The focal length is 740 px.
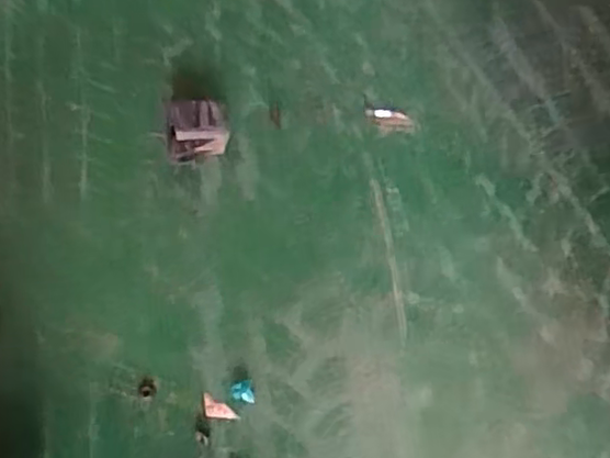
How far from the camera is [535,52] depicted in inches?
28.37

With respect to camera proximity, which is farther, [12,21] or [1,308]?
[12,21]

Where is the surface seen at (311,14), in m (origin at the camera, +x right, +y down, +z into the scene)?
(0.006, -0.212, 0.735)

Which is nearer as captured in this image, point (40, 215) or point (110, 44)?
point (40, 215)

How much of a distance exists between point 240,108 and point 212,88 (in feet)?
0.119

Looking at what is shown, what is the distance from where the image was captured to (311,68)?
708mm

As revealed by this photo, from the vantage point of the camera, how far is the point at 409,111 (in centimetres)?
69.0

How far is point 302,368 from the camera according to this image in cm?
59.7

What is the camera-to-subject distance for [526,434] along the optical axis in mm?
585

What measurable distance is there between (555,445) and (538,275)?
0.457 ft

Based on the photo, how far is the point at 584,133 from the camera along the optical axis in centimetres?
69.5

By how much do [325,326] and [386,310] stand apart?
0.053 m

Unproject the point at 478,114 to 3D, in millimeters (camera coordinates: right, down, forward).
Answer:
(161, -106, 695)

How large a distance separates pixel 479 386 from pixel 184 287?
0.252m

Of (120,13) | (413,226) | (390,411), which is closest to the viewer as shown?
(390,411)

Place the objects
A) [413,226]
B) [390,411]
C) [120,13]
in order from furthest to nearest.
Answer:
[120,13] > [413,226] > [390,411]

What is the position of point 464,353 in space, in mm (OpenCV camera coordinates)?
(129, 100, 607)

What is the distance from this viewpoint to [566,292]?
63.1 centimetres

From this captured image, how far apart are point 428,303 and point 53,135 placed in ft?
1.193

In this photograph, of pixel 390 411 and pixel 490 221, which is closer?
pixel 390 411

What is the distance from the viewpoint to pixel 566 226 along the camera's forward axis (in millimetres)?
656

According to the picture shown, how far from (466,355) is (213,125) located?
0.934 ft

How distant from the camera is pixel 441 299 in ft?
2.054
